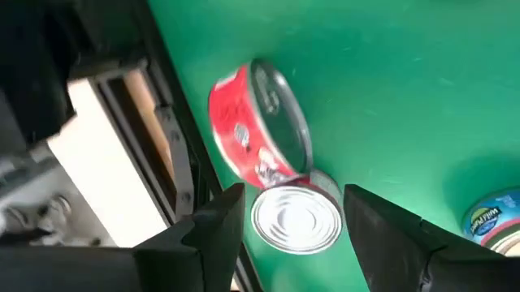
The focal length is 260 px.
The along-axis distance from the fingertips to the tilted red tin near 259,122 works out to 0.048 meters.
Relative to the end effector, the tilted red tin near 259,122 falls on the left.
